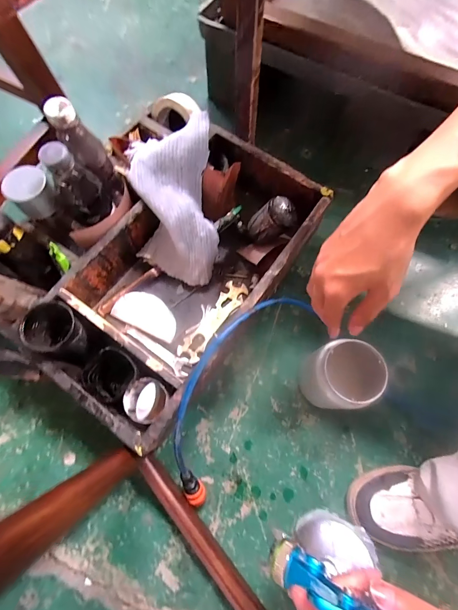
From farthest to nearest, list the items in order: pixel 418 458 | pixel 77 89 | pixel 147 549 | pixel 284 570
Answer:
pixel 77 89 → pixel 418 458 → pixel 147 549 → pixel 284 570

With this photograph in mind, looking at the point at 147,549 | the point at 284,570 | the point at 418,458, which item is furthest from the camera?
the point at 418,458

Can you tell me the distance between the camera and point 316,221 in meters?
0.45

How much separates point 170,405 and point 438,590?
1.479 ft

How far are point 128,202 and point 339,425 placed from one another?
19.26 inches

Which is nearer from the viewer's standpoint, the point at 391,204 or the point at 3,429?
the point at 391,204

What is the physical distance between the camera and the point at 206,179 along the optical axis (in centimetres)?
48.5

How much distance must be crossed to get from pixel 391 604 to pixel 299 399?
28.7 cm

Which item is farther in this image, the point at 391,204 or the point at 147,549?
the point at 147,549

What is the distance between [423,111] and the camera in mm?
491

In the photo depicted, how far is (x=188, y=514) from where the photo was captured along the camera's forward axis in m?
0.39

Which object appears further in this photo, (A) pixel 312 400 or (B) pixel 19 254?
(A) pixel 312 400

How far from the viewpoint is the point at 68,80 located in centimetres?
72.8

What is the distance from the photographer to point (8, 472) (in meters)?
0.42

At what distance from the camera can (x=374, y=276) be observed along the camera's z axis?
25.7 centimetres

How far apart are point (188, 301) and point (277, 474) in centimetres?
31.1

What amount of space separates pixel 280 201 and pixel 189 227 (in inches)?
5.85

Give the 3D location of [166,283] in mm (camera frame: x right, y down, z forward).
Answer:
(-110, -38, 510)

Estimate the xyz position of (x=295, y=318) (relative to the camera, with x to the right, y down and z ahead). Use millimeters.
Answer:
(117, 25, 501)

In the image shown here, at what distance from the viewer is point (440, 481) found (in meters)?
0.32

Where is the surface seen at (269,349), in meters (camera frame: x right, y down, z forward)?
(0.072, 0.079, 0.495)

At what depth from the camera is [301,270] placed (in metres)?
0.55

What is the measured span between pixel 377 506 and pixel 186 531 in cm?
25.8
